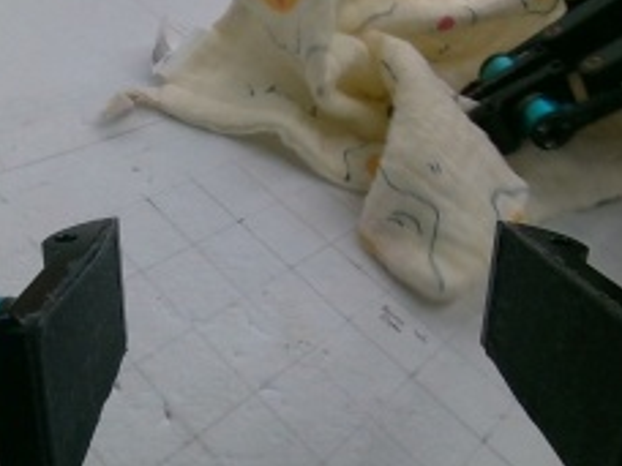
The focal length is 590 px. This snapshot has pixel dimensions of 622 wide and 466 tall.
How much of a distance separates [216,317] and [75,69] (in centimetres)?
13.2

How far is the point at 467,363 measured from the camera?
0.590ft

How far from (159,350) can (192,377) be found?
0.011 metres

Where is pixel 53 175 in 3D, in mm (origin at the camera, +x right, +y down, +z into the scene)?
(-84, -19, 185)

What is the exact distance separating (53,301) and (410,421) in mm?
113

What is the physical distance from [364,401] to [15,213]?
0.114 meters

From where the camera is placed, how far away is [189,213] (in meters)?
0.190

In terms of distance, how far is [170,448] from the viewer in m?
0.134

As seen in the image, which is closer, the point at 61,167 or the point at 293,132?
the point at 61,167

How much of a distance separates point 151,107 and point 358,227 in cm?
9.3

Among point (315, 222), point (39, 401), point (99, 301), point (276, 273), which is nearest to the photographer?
point (39, 401)

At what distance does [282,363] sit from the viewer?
0.160 m

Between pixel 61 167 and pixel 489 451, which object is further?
pixel 61 167

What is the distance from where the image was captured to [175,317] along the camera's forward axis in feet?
0.524

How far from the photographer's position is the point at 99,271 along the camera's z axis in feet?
0.286

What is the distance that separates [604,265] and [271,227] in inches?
5.17

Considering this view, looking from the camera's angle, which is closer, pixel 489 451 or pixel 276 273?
pixel 489 451

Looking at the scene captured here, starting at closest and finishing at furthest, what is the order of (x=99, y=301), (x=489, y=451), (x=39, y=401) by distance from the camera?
(x=39, y=401) → (x=99, y=301) → (x=489, y=451)

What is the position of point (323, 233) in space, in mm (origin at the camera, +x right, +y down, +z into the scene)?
(4, 0, 203)

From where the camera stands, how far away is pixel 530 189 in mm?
246

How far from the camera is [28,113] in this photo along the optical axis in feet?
0.667

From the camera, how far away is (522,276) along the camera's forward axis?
0.098 metres

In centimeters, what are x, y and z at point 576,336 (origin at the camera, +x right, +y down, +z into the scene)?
(3.6, 1.4, 8.4)
